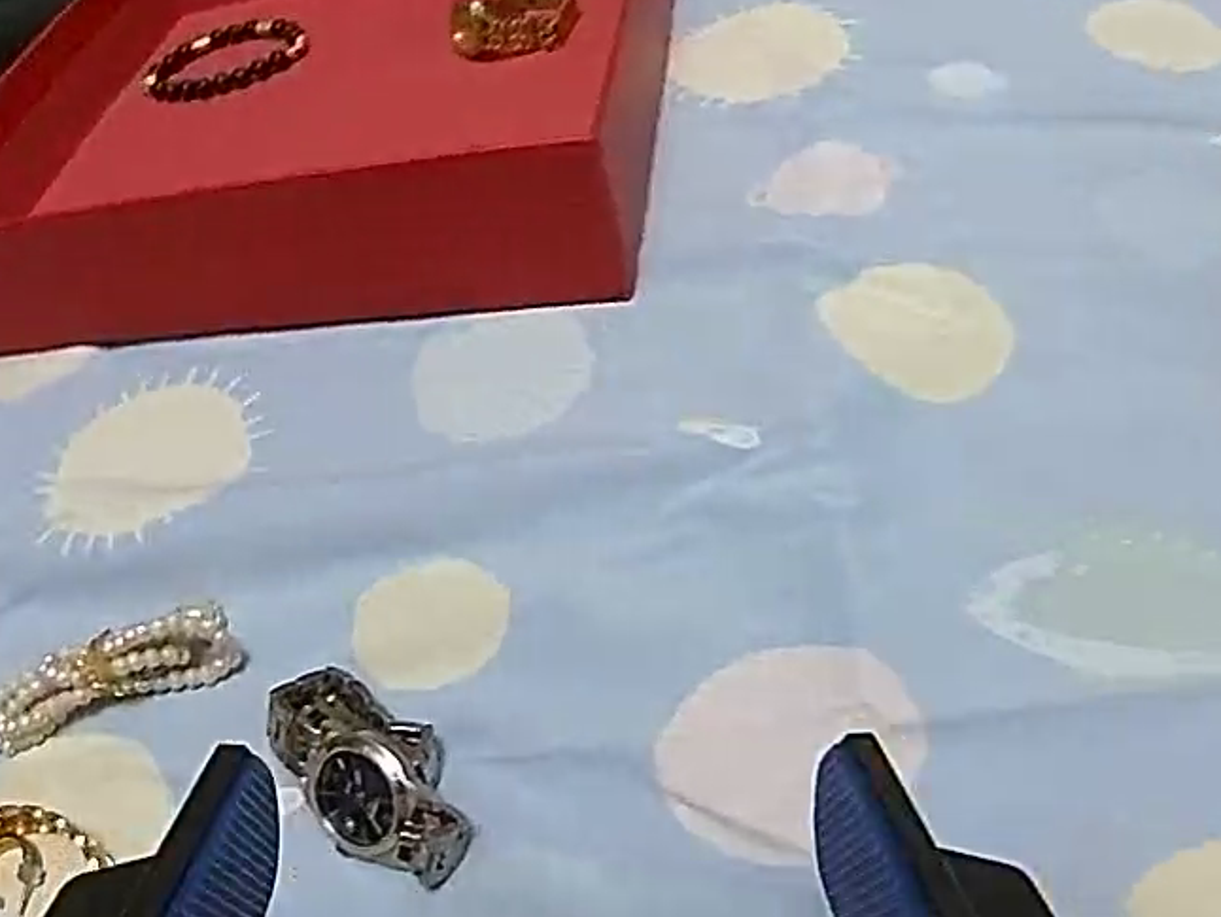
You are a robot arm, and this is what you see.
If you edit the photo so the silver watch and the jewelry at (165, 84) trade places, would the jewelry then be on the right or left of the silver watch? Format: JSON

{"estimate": "right"}

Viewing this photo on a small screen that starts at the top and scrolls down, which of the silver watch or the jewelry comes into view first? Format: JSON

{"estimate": "the jewelry"}

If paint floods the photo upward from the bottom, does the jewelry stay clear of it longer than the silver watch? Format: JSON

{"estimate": "yes"}

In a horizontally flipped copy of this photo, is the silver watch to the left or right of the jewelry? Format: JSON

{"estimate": "left"}

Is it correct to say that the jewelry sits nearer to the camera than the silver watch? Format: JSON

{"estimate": "no"}

